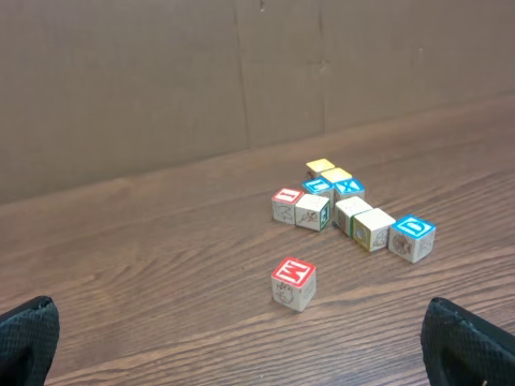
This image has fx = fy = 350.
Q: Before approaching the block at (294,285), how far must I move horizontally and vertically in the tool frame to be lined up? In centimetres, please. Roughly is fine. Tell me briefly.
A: Move 5 centimetres right and 13 centimetres down.
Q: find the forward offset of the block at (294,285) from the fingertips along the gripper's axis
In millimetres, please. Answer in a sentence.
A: Along where the gripper points, the separation between its tips and the block at (294,285) is 158 millimetres.
